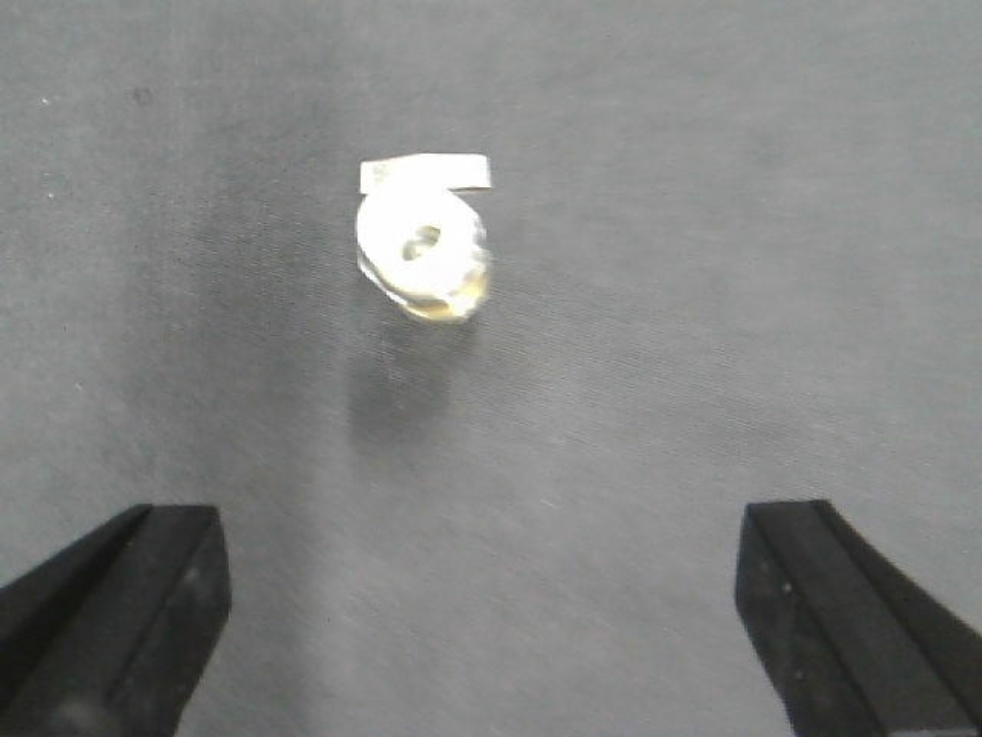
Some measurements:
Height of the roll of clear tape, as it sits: 9.6 cm
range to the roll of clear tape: 25.0 cm
